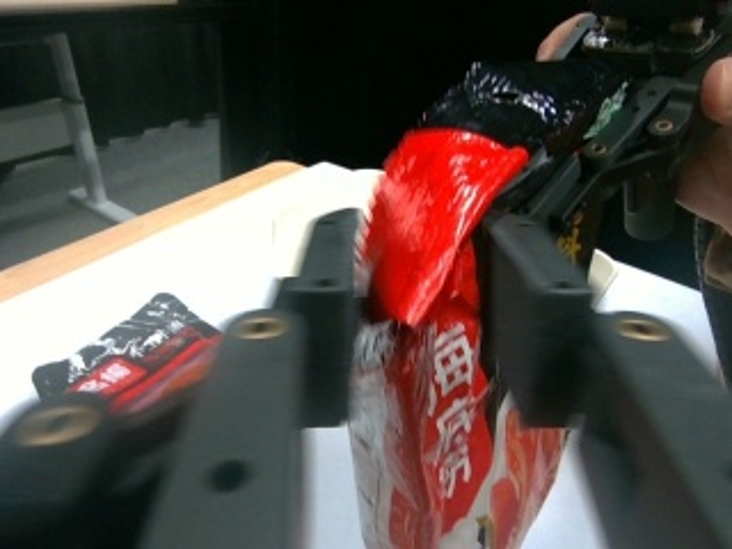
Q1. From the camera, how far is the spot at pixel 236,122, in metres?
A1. 1.526

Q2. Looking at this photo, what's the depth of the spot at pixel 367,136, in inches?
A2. 55.5

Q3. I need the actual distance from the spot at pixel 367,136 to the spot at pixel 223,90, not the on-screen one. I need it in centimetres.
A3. 44.1

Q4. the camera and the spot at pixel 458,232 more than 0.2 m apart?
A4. no

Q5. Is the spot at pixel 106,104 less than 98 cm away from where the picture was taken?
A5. no

